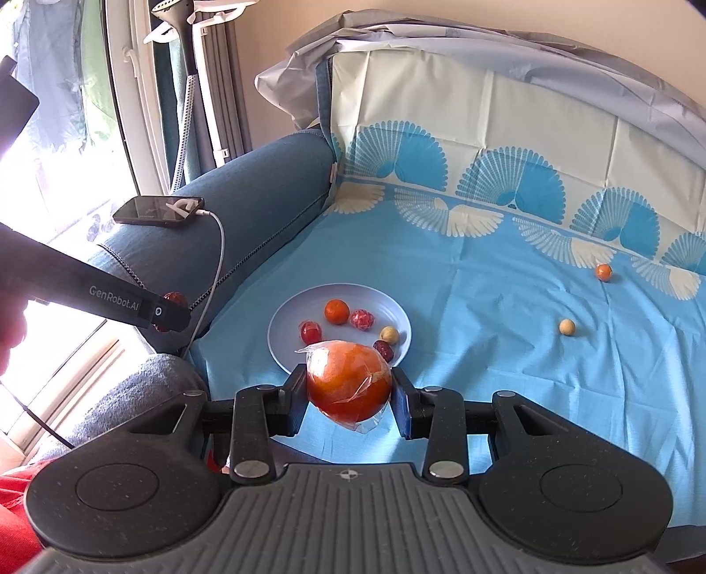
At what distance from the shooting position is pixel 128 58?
733mm

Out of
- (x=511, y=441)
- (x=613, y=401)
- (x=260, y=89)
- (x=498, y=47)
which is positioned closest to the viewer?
(x=511, y=441)

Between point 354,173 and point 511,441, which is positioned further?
point 354,173

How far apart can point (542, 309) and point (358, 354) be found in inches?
19.45

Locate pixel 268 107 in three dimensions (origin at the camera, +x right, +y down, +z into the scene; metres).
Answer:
(-0.301, -0.684, 1.038)

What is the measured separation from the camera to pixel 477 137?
2.187 ft

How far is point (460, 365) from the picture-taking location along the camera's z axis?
41.3cm

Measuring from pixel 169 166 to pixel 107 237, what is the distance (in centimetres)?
69.6

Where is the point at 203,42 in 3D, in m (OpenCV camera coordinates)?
(-0.414, -0.712, 0.656)

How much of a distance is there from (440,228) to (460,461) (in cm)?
68.9

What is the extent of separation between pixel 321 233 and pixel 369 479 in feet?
2.158

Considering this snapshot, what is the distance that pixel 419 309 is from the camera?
517 millimetres

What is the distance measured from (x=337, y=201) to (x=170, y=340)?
562mm

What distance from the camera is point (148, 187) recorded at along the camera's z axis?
1.065 metres

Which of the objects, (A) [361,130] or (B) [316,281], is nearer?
(B) [316,281]

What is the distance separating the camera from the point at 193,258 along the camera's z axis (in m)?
0.455

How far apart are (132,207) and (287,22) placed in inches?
32.84

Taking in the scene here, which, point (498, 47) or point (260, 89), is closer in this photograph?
point (498, 47)

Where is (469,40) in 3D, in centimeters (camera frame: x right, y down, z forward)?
(26.9, -58.0, 54.8)

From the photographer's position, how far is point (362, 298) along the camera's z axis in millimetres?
516

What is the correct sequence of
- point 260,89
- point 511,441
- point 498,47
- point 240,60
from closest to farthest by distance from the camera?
point 511,441, point 498,47, point 260,89, point 240,60

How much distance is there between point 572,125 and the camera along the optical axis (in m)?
0.556

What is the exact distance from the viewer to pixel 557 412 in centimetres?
34.9
